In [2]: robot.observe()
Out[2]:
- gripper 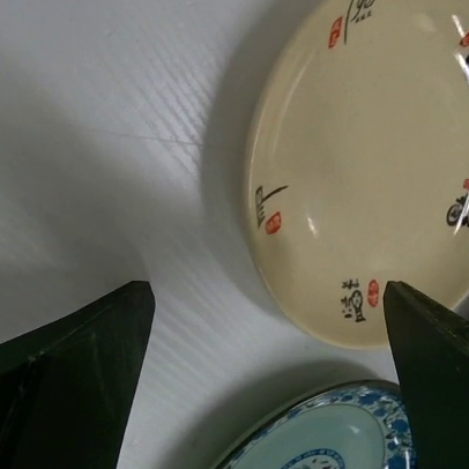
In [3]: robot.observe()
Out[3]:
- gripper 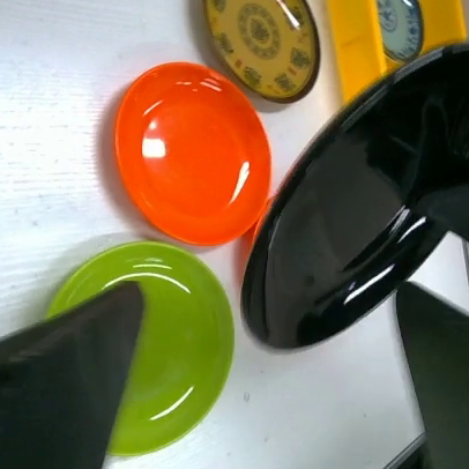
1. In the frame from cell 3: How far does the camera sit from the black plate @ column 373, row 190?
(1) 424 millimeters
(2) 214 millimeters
2
